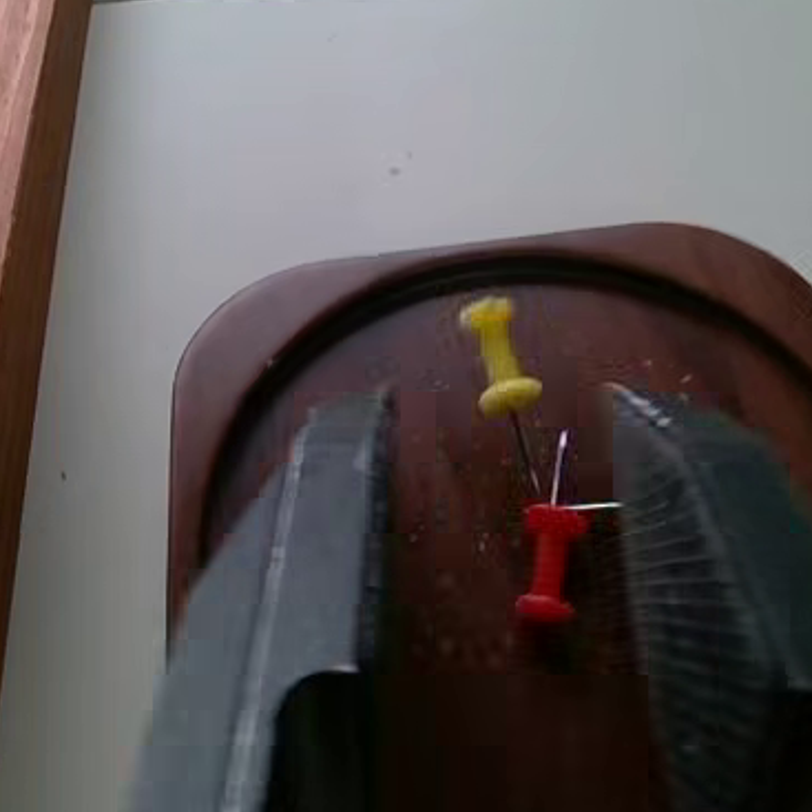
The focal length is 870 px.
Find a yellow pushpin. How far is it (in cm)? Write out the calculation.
Position in the image: (496, 359)
Opposite edges: (480, 297), (514, 410)
Apparent size = sqrt((514 - 480)^2 + (410 - 297)^2) = 118 px
Real size ≈ 1.6 cm
Distance from the camera = focal length * real size / apparent size = 870 * 1.6 / 118 = 11.8 cm
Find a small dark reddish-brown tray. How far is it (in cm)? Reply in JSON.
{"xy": [775, 299], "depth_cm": 12.2}
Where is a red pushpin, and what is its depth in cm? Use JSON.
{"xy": [547, 558], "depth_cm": 9.4}
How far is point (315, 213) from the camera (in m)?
0.147
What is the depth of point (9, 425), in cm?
12.2
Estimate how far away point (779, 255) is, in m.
0.139
